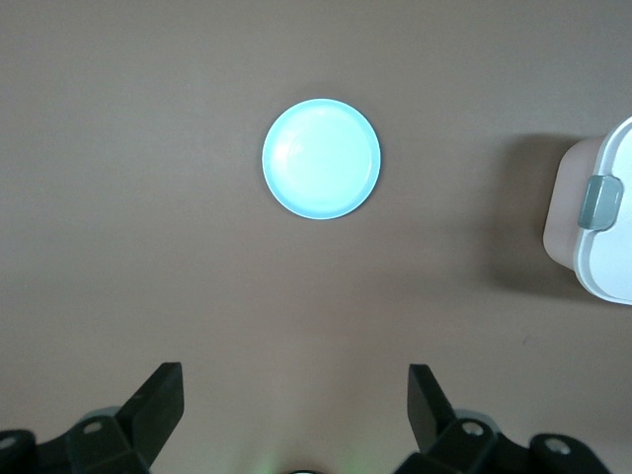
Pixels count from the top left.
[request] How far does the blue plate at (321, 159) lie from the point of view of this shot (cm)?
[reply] approximately 61.0 centimetres
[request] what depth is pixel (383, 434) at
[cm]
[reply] approximately 69.1 centimetres
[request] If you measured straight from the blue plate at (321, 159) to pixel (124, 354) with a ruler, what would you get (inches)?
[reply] approximately 19.6 inches
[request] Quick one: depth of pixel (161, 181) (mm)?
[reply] approximately 638 millimetres
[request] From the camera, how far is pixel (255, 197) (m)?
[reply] approximately 0.633 metres
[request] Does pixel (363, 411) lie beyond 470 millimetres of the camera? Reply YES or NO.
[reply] YES
